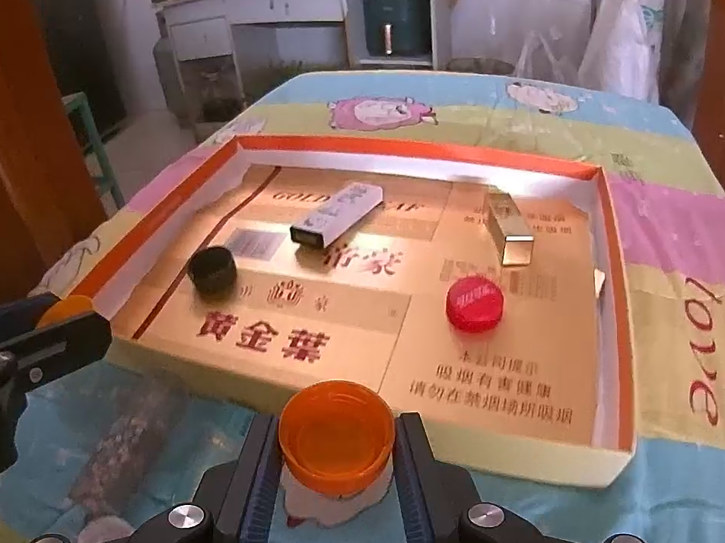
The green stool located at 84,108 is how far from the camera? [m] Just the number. 1.347
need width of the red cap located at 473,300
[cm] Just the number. 3.0
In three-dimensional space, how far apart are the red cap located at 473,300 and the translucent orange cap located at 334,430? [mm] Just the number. 132
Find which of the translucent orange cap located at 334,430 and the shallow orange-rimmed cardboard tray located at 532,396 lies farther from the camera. shallow orange-rimmed cardboard tray
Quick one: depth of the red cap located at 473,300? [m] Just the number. 0.228
